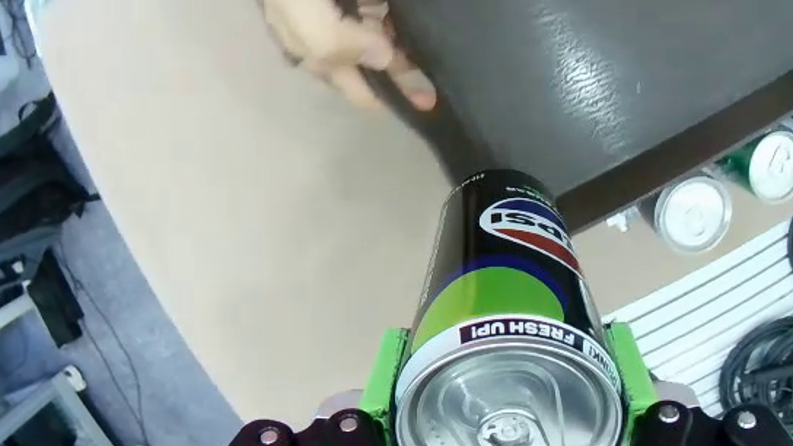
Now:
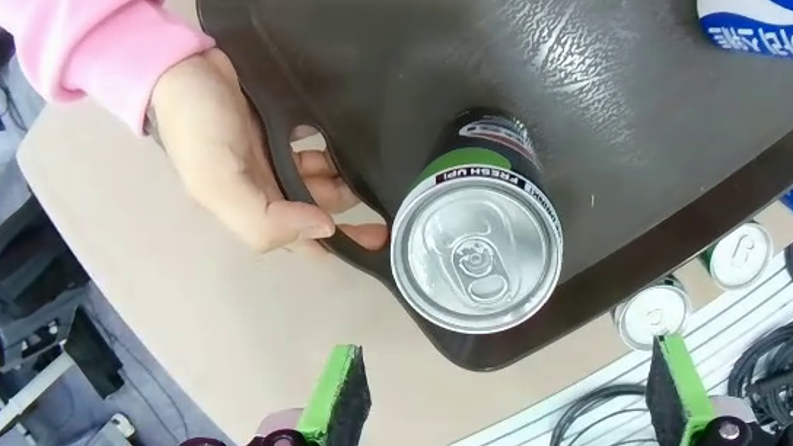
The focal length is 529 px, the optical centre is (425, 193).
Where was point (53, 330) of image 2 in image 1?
[18, 268]
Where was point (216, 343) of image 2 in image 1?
[206, 244]
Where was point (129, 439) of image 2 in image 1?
[78, 393]
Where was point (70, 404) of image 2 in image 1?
[24, 351]
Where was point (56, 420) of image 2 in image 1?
[6, 366]
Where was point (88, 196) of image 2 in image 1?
[101, 70]
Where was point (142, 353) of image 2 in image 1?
[105, 303]
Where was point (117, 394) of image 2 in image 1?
[73, 345]
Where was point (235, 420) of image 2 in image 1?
[209, 338]
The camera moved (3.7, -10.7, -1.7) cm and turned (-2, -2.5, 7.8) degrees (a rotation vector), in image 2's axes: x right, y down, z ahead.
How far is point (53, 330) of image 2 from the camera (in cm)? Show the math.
Match in image 1: (18, 268)
Lens distortion: too large to triangulate
Depth by eye ≈ 165.6 cm
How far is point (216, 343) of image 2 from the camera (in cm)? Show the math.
Match in image 1: (206, 244)
Lens distortion: too large to triangulate
Depth by eye ≈ 55.8 cm
